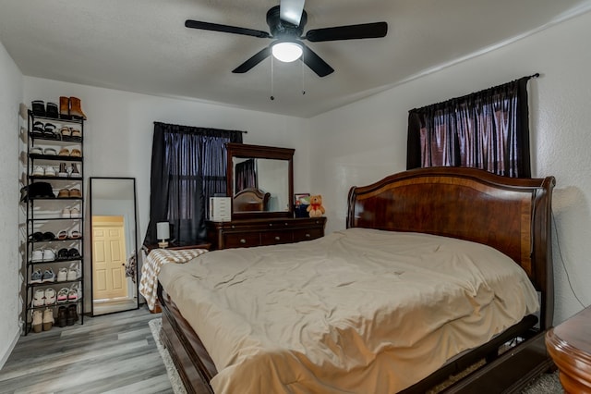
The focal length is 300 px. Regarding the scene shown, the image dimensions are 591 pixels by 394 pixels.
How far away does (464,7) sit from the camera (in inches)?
83.2

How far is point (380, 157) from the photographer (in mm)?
3775

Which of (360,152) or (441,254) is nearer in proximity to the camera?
(441,254)

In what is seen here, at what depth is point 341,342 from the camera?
123 centimetres

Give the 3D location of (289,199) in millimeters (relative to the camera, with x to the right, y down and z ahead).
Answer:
(-95, 36, 4777)

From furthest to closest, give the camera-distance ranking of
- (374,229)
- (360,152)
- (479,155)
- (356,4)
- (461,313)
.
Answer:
(360,152) → (374,229) → (479,155) → (356,4) → (461,313)

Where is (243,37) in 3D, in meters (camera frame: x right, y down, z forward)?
(-0.42, -1.29, 2.46)

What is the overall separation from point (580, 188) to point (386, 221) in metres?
1.58

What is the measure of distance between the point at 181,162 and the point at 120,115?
2.91 feet

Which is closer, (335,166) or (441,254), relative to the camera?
(441,254)

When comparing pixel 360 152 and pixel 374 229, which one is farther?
pixel 360 152

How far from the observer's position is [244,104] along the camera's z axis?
14.2ft

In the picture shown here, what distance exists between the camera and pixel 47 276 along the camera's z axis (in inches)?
121

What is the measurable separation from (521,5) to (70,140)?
4250 millimetres

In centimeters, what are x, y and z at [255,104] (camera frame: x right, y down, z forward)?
(-57, -132, 430)

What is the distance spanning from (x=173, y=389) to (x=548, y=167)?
3232 millimetres

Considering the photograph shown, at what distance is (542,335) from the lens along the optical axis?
2.00 metres

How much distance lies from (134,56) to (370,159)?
2.82m

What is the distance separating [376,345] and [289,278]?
76 centimetres

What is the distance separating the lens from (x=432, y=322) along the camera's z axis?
153 centimetres

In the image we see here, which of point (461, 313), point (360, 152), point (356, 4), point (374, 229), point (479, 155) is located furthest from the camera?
point (360, 152)

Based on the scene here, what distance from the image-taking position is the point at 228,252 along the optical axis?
2689mm

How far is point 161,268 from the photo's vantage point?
98.0 inches
